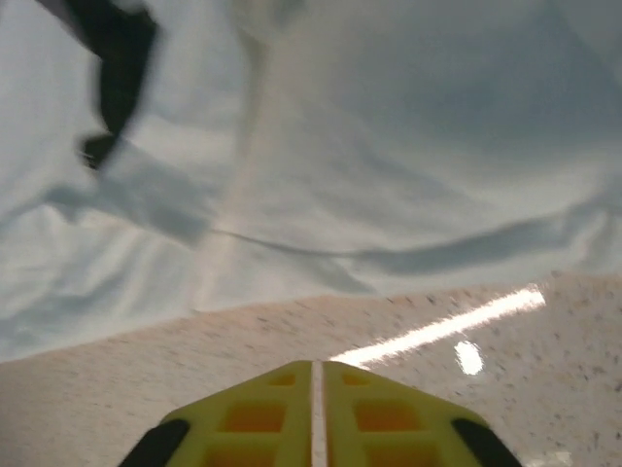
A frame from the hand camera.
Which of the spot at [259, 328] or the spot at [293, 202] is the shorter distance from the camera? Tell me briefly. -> the spot at [293, 202]
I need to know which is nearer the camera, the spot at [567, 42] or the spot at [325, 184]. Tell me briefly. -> The spot at [567, 42] is closer.
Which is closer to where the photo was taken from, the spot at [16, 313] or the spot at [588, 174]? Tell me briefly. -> That's the spot at [588, 174].
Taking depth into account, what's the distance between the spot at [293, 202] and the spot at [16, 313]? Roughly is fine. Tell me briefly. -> Straight line: 27cm.
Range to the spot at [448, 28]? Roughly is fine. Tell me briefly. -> I'd say 12cm.
